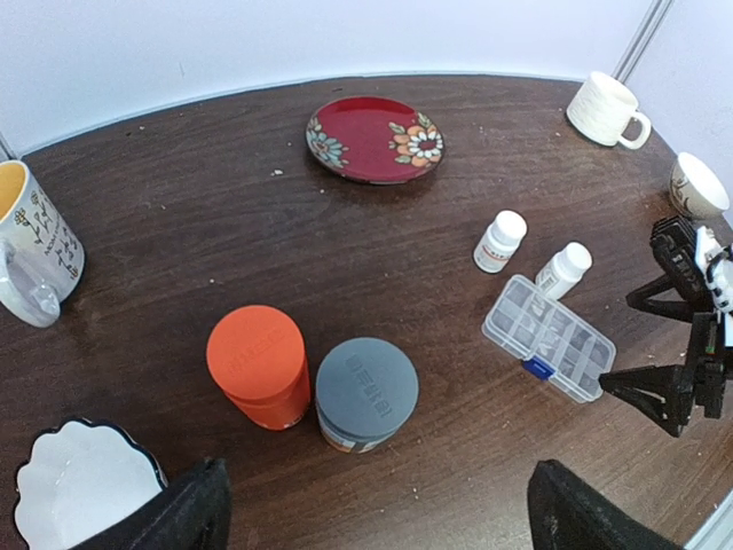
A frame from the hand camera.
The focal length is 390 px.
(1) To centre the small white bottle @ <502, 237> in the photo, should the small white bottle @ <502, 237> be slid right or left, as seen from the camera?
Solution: Left.
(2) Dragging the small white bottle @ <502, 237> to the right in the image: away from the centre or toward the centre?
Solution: Away from the centre.
